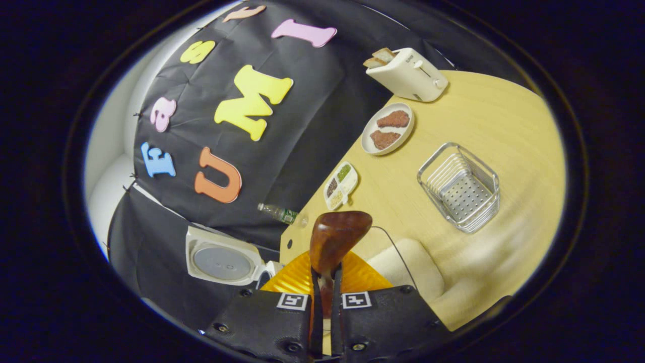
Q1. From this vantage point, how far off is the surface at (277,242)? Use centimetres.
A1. 103.2 centimetres

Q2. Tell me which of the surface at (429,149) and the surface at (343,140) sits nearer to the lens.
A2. the surface at (429,149)

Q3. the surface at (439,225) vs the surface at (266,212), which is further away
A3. the surface at (266,212)

